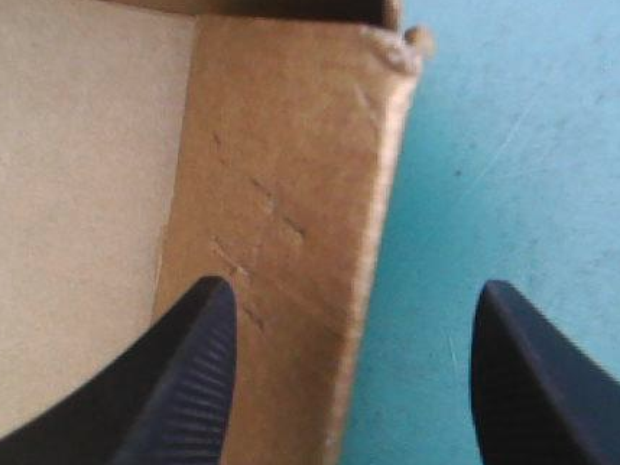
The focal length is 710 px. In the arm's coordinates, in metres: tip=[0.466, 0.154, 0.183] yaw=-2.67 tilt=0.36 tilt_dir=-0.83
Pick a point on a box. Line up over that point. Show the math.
Box: at (139, 104)
Going straight down, the gripper lands at: (353, 330)
Error right in the picture ~ -0.075 m
Error up in the picture ~ 0.042 m
Picture right, in the arm's axes = (cos(yaw), sin(yaw)) = (cos(-2.67), sin(-2.67)) = (-0.891, -0.454)
Picture up, in the arm's axes = (-sin(yaw), cos(yaw)) = (0.454, -0.891)
Move = error right * picture right + error up * picture up = -0.075 * (-0.891, -0.454) + 0.042 * (0.454, -0.891) = (0.086, -0.003) m
New position = tip + move = (0.466, 0.154) + (0.086, -0.003) = (0.552, 0.151) m
Distance to move = sqrt(0.086**2 + (-0.003)**2) = 0.086 m
Lined up before the move (within 0.02 m)? 0.086 >= 0.02, so no
